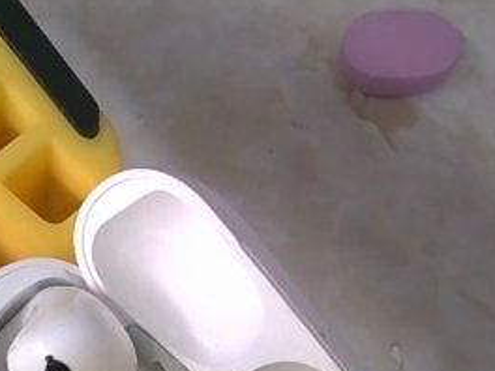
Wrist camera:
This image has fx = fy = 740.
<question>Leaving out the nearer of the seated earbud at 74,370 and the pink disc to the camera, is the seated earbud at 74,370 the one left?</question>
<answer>No</answer>
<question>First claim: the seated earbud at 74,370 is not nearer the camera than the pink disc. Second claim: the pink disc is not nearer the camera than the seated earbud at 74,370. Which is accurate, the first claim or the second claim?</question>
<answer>The second claim</answer>
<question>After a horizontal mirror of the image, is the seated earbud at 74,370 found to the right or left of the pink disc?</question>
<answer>Right</answer>
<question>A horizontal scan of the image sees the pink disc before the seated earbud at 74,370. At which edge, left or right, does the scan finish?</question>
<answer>Left</answer>
